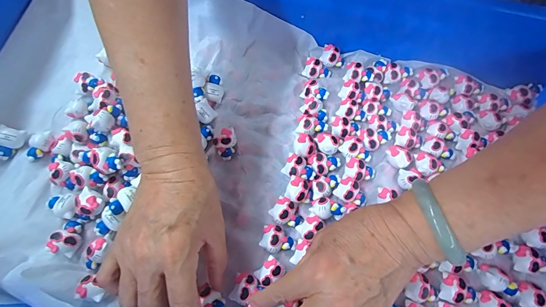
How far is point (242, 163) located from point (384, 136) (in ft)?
0.531

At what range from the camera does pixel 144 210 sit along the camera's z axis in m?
0.239

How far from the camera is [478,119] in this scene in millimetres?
381

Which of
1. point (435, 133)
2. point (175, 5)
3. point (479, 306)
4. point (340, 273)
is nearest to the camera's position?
point (340, 273)

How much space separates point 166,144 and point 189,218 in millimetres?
61

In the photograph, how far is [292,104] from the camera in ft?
1.262

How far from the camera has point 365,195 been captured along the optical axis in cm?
33.5

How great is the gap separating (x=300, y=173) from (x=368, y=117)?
114 mm

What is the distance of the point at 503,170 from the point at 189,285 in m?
0.227

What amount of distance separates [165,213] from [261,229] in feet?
0.387

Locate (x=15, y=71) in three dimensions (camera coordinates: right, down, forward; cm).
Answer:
(-28.6, -9.1, 34.8)

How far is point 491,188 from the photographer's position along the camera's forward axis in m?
0.206

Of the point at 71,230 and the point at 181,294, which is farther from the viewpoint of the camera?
the point at 71,230

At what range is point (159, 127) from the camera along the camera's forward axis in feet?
0.799

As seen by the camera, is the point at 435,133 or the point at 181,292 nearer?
the point at 181,292

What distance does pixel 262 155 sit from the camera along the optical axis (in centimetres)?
35.3

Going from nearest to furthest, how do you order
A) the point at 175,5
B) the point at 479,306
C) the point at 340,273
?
the point at 340,273 < the point at 175,5 < the point at 479,306

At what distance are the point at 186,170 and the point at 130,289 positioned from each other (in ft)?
0.319

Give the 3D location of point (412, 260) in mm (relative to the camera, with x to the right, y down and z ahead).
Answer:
(102, 78, 231)

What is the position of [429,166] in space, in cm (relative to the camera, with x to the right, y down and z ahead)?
(16.6, 1.4, 33.4)

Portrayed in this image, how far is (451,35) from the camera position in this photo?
44.2 centimetres

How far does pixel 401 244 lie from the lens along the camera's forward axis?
0.227m
